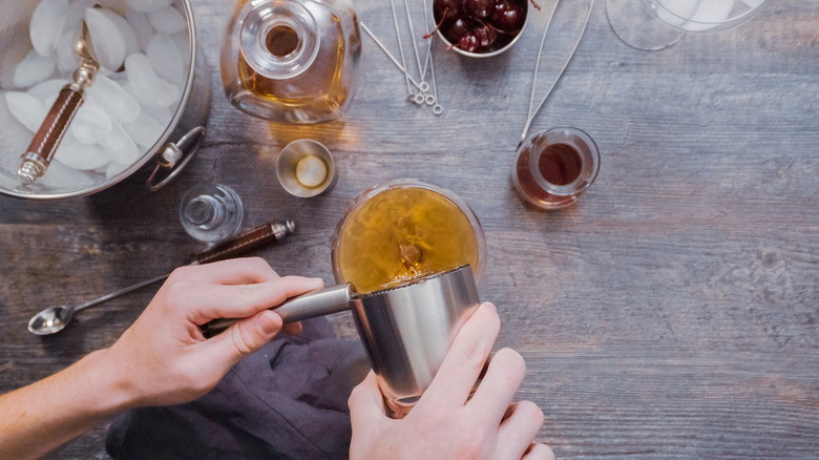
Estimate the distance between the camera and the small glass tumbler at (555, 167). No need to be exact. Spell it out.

five hundred seventy-eight millimetres

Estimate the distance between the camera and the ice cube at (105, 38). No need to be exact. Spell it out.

five hundred thirty-three millimetres

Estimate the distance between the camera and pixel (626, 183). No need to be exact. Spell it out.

six hundred millimetres

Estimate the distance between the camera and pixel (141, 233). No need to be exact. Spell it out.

six hundred eleven millimetres

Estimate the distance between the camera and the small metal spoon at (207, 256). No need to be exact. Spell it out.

five hundred ninety-one millimetres

